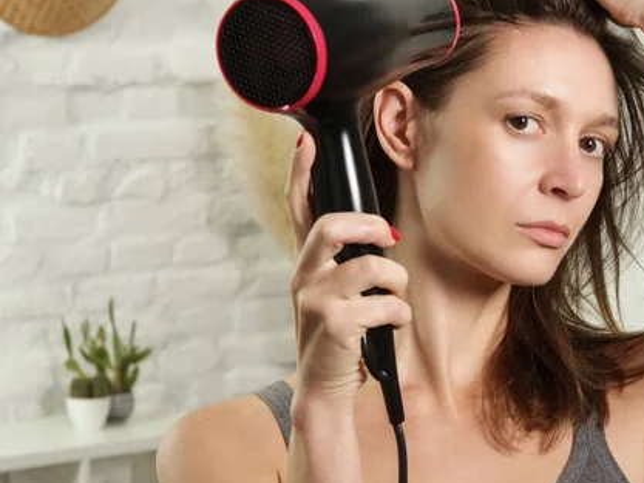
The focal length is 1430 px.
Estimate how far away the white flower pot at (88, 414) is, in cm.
299.6
